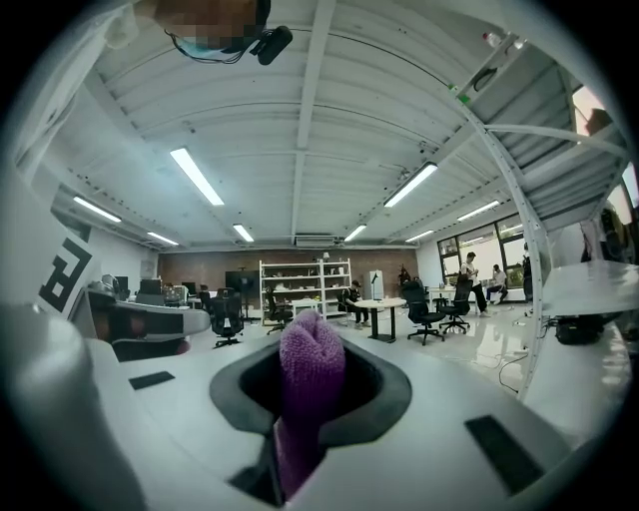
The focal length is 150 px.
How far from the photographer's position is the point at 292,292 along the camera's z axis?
15.558 ft

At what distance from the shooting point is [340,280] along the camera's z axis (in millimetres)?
5095

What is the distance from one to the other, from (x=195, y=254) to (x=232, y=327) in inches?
154.96

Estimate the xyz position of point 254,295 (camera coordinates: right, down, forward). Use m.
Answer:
(-2.034, 1.250, 4.621)

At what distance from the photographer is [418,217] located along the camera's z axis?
12.385ft

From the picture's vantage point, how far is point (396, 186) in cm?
247.3

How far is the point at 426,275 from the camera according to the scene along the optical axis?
4.62 meters

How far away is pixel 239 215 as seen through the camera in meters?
3.18

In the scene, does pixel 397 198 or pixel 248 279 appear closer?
pixel 397 198

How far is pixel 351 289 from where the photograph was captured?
3.77 metres

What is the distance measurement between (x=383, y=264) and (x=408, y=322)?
2.44m

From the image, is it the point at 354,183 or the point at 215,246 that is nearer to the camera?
the point at 354,183

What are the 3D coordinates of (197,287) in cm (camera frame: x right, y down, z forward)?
(-401.2, 101.8, 422.7)

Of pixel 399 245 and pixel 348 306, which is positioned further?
pixel 399 245

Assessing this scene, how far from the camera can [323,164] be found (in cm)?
195.4

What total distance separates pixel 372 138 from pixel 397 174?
934mm

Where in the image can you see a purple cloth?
(308, 384)

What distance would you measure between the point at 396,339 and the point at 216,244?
581.7 centimetres
